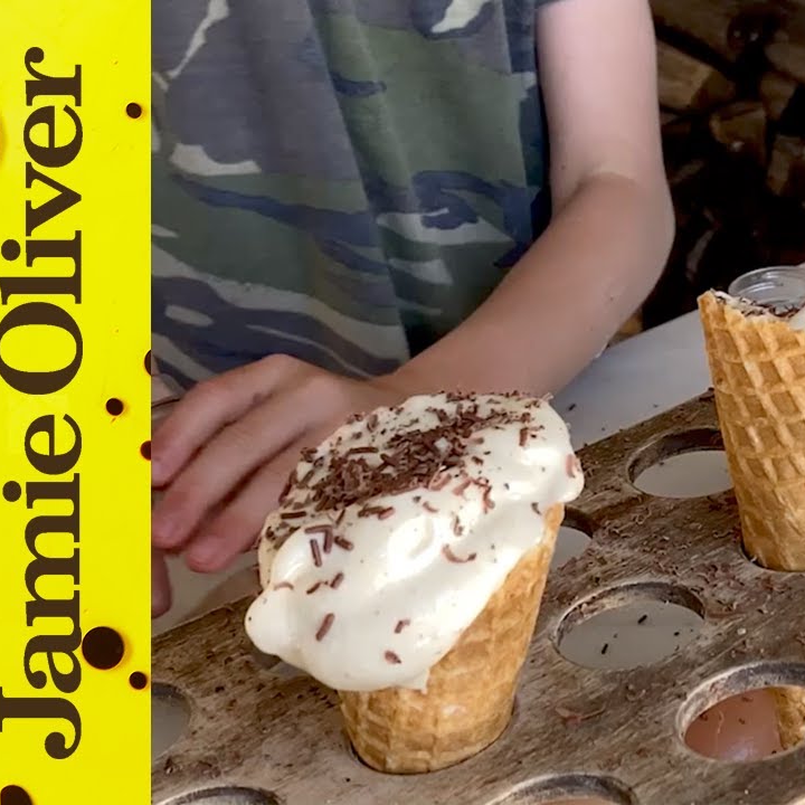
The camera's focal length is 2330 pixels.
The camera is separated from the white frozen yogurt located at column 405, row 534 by 55.1cm.
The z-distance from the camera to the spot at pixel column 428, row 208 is 100.7cm.
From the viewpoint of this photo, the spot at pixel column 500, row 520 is 56.1cm away.
